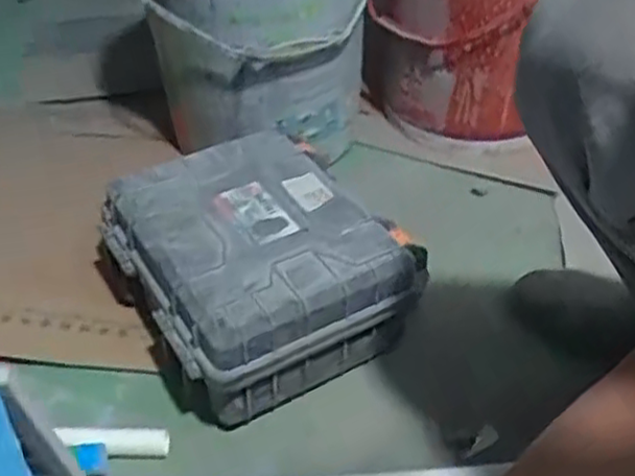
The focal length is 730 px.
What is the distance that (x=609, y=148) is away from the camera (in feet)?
1.282

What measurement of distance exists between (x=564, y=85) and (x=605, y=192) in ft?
0.224

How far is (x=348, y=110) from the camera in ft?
3.501

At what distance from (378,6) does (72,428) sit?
768 millimetres

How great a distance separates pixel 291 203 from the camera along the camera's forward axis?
78.9cm

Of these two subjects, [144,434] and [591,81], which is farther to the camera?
[144,434]

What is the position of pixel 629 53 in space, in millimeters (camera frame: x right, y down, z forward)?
(155, -91, 362)

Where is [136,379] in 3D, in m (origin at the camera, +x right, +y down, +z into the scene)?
(-0.191, 0.149, 0.772)

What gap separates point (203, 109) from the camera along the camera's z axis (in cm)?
103.6

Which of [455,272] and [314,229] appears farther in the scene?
[455,272]

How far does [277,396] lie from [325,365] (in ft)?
0.226

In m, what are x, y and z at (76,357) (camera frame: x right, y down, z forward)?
(-0.257, 0.128, 0.781)

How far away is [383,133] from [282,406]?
560 millimetres

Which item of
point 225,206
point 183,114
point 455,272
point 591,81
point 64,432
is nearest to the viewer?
point 591,81

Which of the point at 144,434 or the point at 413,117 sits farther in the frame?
the point at 413,117

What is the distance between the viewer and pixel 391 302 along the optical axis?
0.728 metres

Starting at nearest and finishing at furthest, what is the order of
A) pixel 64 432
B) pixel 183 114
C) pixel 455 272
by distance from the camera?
1. pixel 64 432
2. pixel 455 272
3. pixel 183 114

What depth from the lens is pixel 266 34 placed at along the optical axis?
2.836ft

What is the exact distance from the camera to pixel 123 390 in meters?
0.760

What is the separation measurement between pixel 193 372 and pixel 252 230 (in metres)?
0.162

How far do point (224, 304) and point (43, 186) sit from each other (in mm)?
727

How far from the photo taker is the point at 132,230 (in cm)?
76.2

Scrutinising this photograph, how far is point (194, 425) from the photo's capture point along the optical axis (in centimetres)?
73.0
